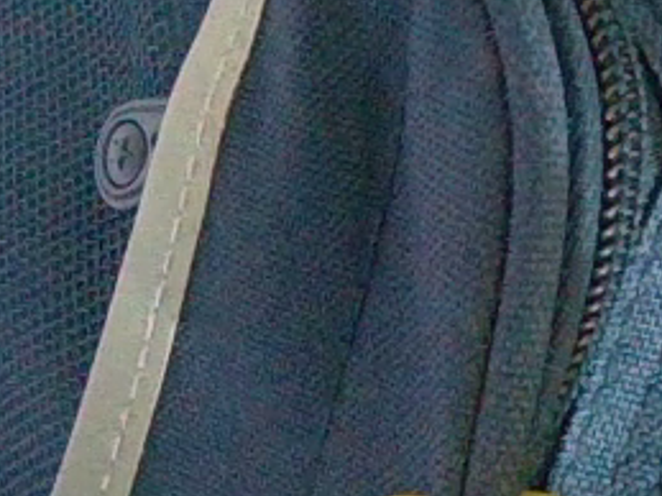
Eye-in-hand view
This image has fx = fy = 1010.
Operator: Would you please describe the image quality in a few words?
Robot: Grainy and slightly soft
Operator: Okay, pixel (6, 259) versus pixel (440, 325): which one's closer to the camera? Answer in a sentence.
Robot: It looks like pixel (440, 325) is nearer.
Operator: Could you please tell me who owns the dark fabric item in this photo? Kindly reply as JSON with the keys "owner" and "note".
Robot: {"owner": null, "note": "The photo can't show who owns it."}
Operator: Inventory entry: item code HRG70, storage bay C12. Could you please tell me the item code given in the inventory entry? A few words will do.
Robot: Item code HRG70
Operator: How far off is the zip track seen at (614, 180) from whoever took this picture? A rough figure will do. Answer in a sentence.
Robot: It's about 4 inches away.
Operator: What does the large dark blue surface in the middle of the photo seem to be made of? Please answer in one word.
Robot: Fabric
